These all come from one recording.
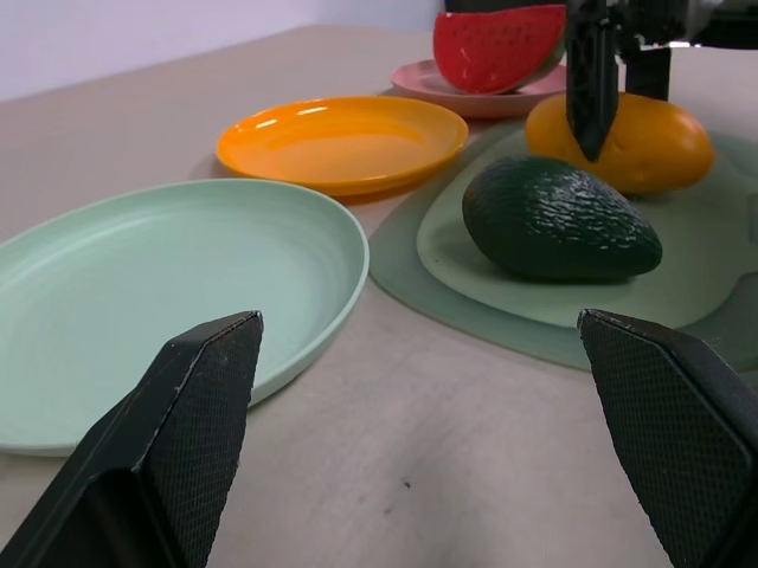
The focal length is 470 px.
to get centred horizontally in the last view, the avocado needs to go left.
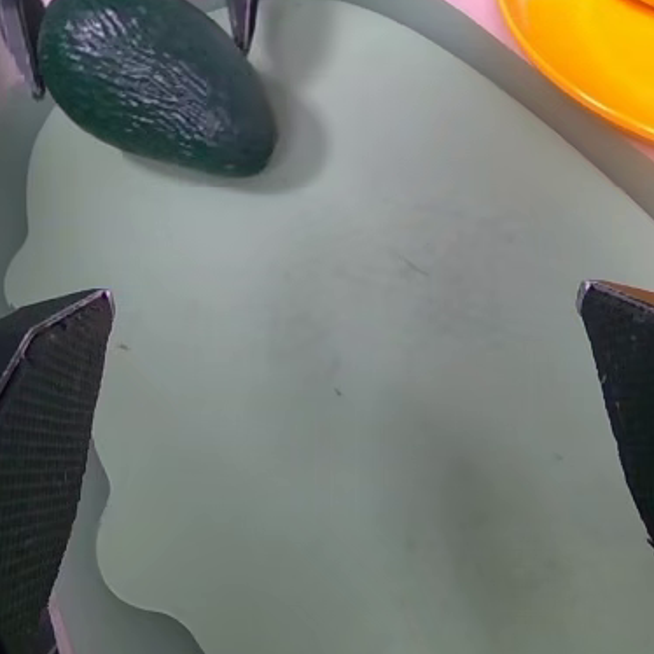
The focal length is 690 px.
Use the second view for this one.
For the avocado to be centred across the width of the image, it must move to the right.
